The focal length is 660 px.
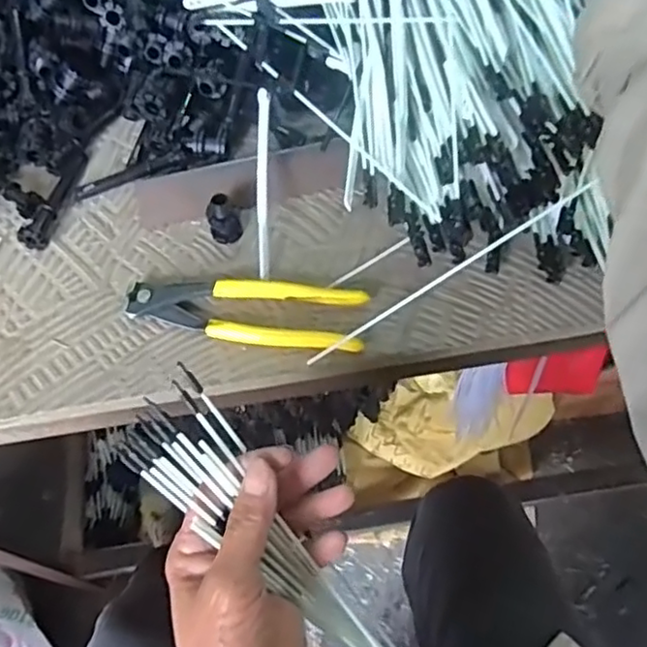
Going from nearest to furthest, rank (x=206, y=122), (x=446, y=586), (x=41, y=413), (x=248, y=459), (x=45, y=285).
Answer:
(x=248, y=459) < (x=41, y=413) < (x=45, y=285) < (x=206, y=122) < (x=446, y=586)

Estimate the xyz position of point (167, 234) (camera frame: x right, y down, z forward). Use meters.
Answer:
(-0.119, -0.067, 0.500)

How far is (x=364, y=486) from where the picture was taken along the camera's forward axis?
1107 millimetres

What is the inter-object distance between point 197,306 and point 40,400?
0.394 feet

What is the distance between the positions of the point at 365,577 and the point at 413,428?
0.28 meters

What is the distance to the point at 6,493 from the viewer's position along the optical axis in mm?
1218

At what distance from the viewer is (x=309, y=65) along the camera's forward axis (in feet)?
1.77

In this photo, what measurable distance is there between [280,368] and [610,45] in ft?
0.87

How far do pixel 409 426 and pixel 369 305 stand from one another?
25.48 inches

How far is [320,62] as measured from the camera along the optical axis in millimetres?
530

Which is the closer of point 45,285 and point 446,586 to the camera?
point 45,285

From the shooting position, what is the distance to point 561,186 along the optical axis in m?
0.43

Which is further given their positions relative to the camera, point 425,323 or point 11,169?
point 11,169

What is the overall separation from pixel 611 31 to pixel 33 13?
18.60 inches

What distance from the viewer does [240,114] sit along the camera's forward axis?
21.09 inches

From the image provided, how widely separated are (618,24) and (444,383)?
702 mm

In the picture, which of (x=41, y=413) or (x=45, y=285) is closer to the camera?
(x=41, y=413)

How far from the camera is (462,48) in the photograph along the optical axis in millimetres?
442

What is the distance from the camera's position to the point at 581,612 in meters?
1.10

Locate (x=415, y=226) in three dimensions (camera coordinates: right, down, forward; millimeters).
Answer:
(63, -67, 451)

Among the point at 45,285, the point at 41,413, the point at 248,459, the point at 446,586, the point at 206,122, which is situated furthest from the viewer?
the point at 446,586

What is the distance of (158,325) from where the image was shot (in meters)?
0.46

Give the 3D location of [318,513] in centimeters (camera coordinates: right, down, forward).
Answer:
(-0.3, 9.6, 33.1)
